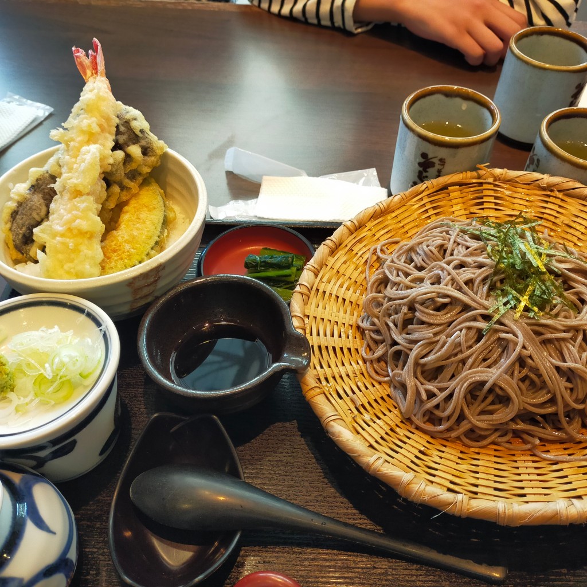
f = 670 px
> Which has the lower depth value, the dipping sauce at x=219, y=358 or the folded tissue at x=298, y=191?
dipping sauce
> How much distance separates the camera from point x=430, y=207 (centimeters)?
49.6
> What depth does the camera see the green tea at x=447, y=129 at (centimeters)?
52.2
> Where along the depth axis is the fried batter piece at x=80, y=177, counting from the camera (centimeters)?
40.7
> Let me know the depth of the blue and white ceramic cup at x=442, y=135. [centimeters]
50.6
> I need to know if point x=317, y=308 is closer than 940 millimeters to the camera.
Yes
